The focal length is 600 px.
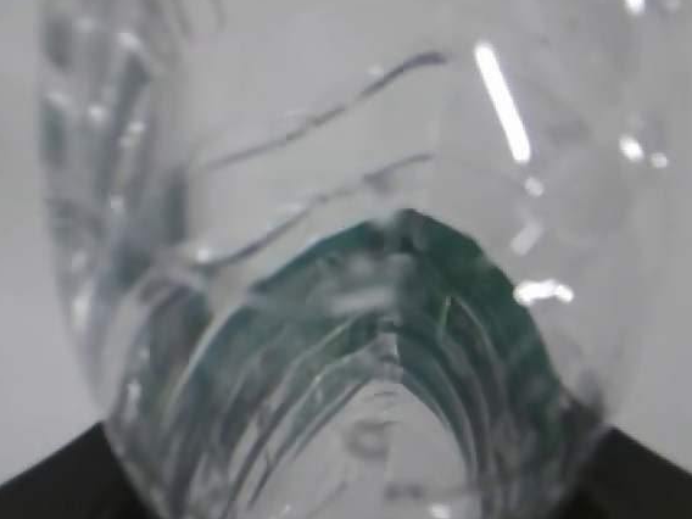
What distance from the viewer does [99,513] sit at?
0.06 metres

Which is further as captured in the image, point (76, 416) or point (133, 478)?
point (76, 416)

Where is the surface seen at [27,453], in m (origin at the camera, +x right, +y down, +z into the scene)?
(-0.196, 0.119, 0.379)

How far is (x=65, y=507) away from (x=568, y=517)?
5.6 cm

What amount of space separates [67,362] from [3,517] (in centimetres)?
33.9

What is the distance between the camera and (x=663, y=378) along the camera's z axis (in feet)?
1.08

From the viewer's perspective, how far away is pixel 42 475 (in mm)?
72

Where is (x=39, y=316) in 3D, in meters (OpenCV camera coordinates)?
(-0.169, 0.031, 0.336)

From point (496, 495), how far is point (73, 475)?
66 mm

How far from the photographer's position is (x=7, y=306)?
31.5cm

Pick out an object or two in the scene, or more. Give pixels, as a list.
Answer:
- dark green label (406,308)

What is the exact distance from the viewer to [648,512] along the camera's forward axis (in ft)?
0.21

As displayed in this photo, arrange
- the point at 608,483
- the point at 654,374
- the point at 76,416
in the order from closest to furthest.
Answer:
the point at 608,483
the point at 654,374
the point at 76,416

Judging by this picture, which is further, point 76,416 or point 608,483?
point 76,416

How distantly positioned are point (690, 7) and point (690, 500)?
0.34 metres

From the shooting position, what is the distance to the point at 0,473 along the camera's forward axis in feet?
1.20

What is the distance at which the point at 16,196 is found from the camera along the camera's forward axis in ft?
0.95

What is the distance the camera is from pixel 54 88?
0.28 metres
